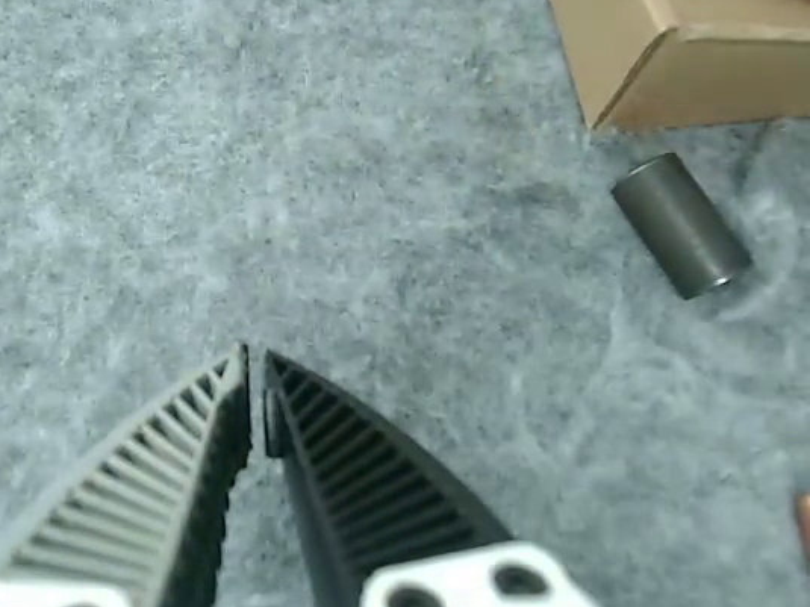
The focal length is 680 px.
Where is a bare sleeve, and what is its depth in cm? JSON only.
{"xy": [683, 226], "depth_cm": 15.7}
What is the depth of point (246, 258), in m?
0.163
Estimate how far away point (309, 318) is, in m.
0.158
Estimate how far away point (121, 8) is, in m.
0.185
